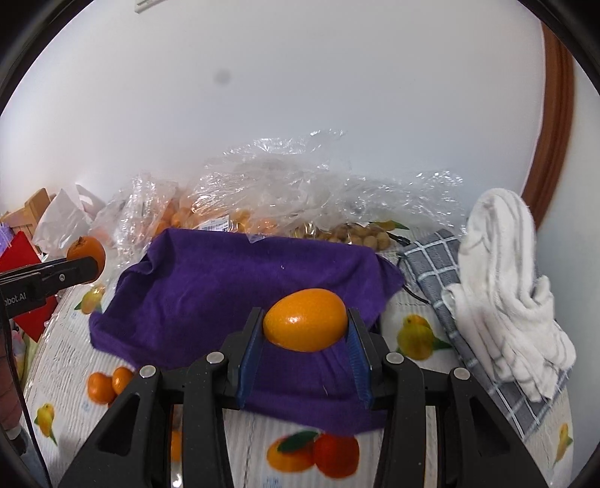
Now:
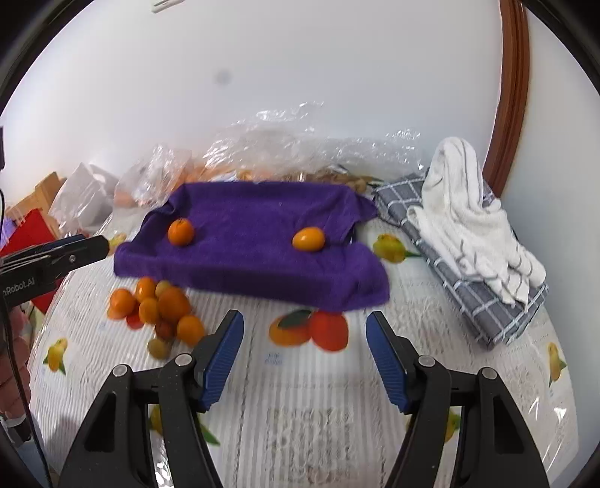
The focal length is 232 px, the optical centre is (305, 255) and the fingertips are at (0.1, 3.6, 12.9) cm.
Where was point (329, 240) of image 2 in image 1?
[344, 331]
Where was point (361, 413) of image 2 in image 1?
out of view
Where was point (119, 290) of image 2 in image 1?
[94, 374]
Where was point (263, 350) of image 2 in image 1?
[260, 473]
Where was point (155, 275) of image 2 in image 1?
[131, 363]
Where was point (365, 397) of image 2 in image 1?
out of view
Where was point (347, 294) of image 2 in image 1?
[362, 424]
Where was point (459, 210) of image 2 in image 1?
[506, 298]
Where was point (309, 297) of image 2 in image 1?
[317, 422]
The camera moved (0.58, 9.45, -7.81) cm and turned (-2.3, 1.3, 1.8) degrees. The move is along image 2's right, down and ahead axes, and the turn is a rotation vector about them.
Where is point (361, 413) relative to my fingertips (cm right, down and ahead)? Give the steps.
In image 1: out of view, so can't triangulate
Depth by eye ≈ 16.9 cm
Right of the camera ≈ 5.1 cm
Down from the camera ≈ 14.3 cm
From the fingertips = (right, down, depth) - fingertips = (5.1, 14.3, 16.9) - (0.1, 3.6, 12.9) = (5.0, 10.7, 4.0) cm
Between the fingers? no
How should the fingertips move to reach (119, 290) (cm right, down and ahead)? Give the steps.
In image 1: (94, 374)
Lens distortion: too large to triangulate
Depth by eye ≈ 22.8 cm
Right of the camera ≈ -24.4 cm
Down from the camera ≈ 4.6 cm
From the fingertips = (right, down, depth) - fingertips = (-24.4, 4.6, 22.8) - (0.1, 3.6, 12.9) = (-24.5, 1.0, 9.9) cm
Between the fingers? no
